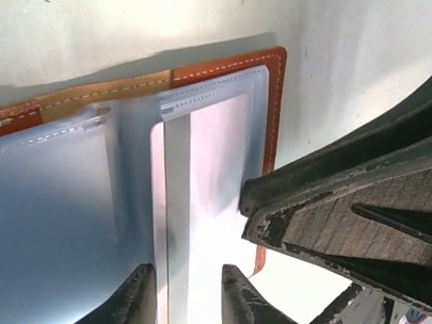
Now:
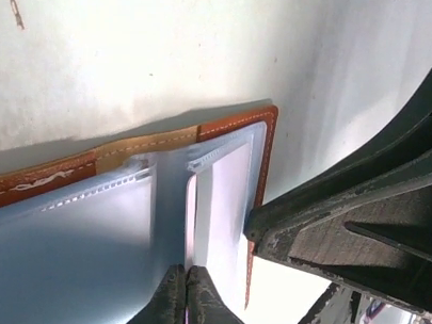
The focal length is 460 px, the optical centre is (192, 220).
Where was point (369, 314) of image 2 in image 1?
[412, 321]
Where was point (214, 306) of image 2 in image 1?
on the gripper
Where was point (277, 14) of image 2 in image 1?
out of view
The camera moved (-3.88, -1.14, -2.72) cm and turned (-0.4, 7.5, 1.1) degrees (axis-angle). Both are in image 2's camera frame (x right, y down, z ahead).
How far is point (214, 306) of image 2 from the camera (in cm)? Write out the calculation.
In image 1: it moves with the camera, so can't triangulate
Depth by eye ≈ 10.5 cm
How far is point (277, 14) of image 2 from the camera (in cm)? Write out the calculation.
In image 1: out of view, so can't triangulate
Depth by eye ≈ 17.4 cm
